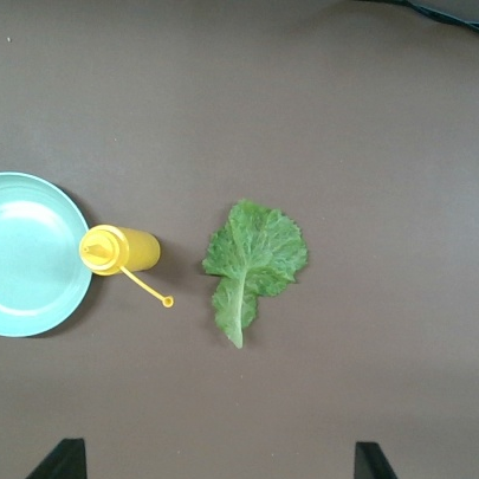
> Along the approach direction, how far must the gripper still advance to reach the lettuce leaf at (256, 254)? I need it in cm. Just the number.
39.5
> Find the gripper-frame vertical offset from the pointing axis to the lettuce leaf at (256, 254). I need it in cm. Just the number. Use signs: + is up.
+5.2
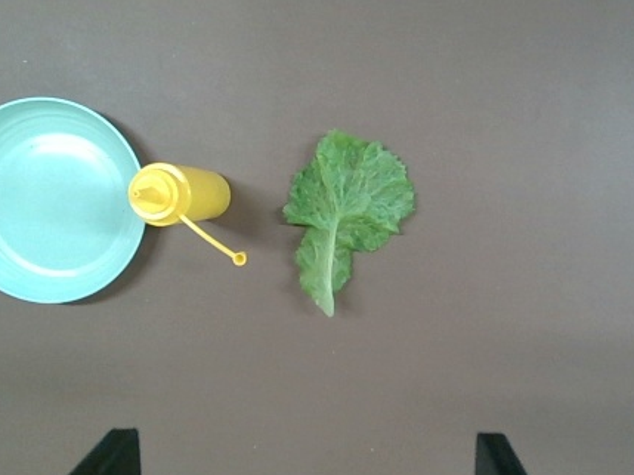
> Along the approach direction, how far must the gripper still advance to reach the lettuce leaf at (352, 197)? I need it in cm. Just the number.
39.5
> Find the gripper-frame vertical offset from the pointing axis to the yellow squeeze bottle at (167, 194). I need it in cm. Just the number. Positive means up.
+6.1
